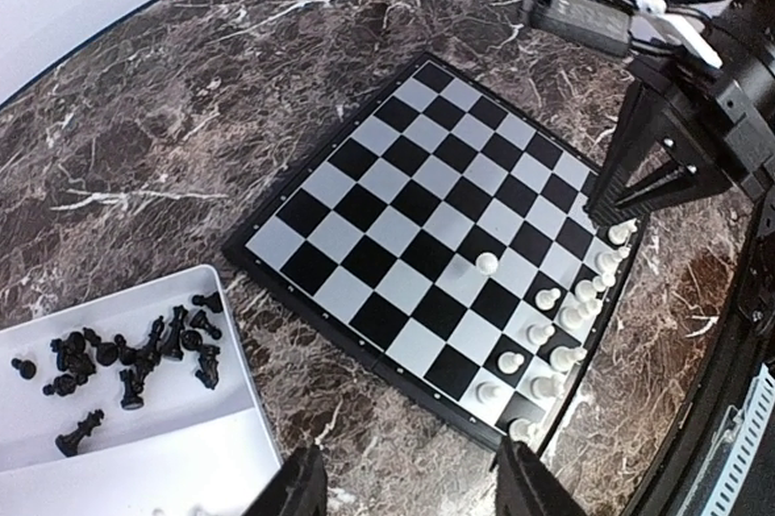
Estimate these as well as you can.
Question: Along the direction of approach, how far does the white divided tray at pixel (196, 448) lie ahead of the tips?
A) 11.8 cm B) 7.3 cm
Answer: A) 11.8 cm

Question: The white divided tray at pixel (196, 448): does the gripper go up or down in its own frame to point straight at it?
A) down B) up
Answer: A) down

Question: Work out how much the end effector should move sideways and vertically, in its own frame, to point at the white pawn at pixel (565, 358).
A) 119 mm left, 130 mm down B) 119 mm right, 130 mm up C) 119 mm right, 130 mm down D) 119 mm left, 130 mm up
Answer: C) 119 mm right, 130 mm down

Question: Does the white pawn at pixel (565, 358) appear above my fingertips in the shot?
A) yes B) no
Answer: A) yes

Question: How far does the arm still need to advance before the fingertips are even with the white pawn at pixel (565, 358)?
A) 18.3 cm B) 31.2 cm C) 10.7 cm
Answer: A) 18.3 cm

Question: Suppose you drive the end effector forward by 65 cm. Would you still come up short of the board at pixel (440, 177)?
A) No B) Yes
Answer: A) No

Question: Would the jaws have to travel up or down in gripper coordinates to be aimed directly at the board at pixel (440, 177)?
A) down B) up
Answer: A) down

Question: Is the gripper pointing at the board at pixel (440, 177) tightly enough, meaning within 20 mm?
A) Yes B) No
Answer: B) No

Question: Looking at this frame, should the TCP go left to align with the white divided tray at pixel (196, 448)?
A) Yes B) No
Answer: A) Yes

